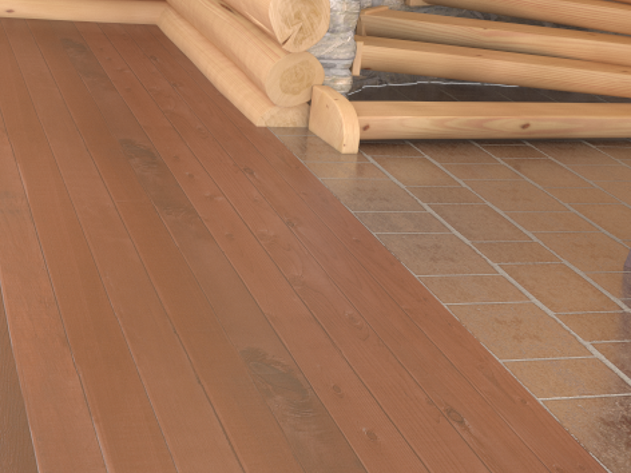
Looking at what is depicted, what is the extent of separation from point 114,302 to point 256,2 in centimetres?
310

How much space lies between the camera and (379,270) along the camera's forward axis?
5108 millimetres

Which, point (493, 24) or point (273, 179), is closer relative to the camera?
point (273, 179)

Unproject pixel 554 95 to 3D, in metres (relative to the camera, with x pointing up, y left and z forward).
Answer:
(1.04, -1.77, 8.89)

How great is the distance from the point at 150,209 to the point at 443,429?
7.25 ft

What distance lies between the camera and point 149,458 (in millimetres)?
3455

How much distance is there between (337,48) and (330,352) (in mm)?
3243

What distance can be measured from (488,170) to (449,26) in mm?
1511

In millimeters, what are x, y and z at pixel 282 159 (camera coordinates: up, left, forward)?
(420, 180, 6535)

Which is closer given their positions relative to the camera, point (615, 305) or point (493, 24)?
point (615, 305)

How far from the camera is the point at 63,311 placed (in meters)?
4.36

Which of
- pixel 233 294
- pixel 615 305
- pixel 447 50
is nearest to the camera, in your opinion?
pixel 233 294

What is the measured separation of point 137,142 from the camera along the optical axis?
6.54 meters

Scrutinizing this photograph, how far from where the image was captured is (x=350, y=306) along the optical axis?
4.70m

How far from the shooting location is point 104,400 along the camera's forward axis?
3.76m

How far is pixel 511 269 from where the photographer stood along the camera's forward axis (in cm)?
530

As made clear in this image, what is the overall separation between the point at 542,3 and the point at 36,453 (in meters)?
5.75

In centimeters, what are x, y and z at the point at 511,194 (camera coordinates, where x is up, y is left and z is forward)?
(22, -105, 639)

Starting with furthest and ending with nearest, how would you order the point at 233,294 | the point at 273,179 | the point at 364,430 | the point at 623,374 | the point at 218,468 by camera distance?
1. the point at 273,179
2. the point at 233,294
3. the point at 623,374
4. the point at 364,430
5. the point at 218,468

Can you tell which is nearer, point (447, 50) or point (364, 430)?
point (364, 430)

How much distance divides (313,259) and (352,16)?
2415 millimetres

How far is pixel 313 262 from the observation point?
5112 mm

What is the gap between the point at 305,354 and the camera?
13.9 feet
